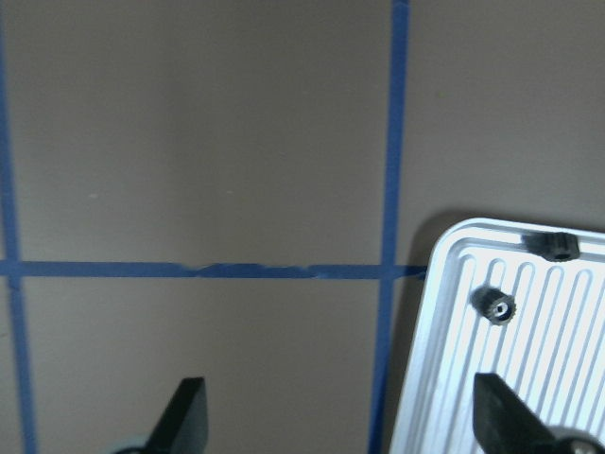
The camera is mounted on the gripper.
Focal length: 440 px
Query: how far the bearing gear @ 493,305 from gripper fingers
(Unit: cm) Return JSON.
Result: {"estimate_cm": 16.4}
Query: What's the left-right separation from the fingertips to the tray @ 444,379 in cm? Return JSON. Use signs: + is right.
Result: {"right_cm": 8.4}
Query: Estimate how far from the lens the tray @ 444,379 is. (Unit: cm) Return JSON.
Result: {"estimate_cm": 30.2}
